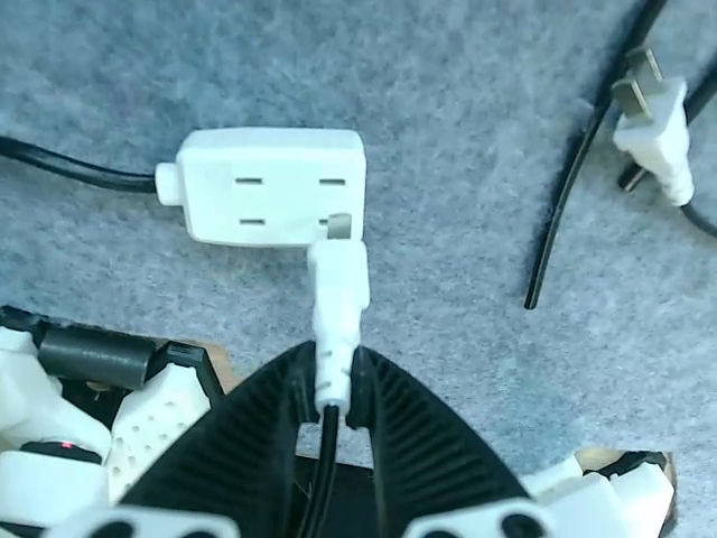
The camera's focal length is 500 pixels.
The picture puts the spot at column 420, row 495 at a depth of 83 millimetres.
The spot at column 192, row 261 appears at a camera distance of 164 millimetres.
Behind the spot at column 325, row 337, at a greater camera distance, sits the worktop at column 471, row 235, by 47 millimetres.
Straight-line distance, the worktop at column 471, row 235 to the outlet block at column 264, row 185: 72 millimetres.
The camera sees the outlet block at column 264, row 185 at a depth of 133 millimetres.
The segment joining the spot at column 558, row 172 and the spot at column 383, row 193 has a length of 55 millimetres.
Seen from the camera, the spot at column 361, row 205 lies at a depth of 139 millimetres.
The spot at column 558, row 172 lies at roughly 159 millimetres from the camera.
